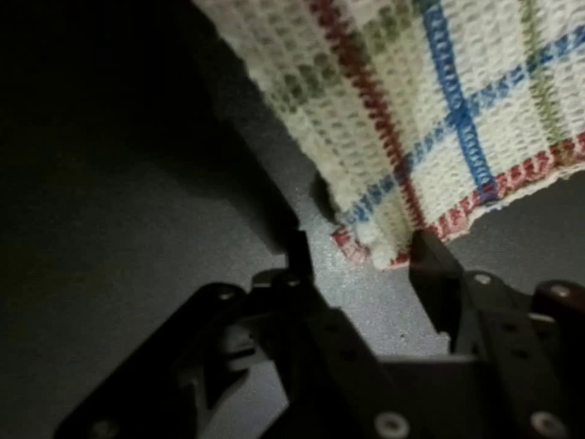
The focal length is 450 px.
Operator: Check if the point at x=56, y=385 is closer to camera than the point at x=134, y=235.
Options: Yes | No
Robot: No
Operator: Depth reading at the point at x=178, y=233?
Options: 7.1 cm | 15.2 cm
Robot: 15.2 cm
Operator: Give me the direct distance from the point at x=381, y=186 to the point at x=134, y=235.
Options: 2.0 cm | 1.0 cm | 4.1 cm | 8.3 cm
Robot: 8.3 cm
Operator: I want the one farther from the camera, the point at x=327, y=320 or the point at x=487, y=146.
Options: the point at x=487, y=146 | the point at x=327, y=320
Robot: the point at x=487, y=146
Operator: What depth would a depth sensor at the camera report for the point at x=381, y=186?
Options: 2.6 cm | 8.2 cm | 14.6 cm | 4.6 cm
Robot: 14.6 cm
